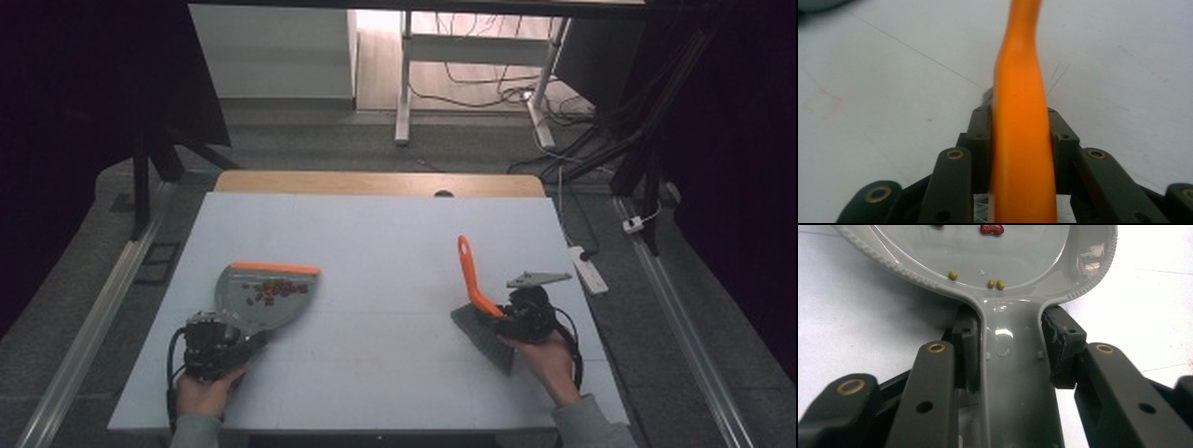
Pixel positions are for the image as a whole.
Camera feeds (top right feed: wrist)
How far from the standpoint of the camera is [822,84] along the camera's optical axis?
0.722 ft

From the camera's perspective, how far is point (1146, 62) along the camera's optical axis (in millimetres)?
149

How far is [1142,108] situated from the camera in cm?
13.5

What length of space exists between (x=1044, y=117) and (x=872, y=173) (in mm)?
147

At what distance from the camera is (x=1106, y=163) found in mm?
66

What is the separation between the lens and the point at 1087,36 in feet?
0.56

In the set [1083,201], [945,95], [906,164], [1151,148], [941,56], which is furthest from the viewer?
[941,56]

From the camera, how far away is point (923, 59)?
0.660 feet

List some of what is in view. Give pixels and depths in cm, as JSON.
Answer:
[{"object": "orange handle", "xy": [1022, 93], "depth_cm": 9.1}]

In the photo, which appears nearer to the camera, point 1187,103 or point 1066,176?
point 1066,176

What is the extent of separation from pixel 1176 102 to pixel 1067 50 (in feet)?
0.27

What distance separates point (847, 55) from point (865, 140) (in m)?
0.12

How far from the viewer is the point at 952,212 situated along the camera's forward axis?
4.7 cm

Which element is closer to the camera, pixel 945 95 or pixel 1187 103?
pixel 1187 103

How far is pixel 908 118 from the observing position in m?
0.17

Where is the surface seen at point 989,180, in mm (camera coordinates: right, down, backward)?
(-2, 27, -79)

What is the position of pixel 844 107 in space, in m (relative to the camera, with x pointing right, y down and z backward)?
(-0.148, -0.004, -0.197)
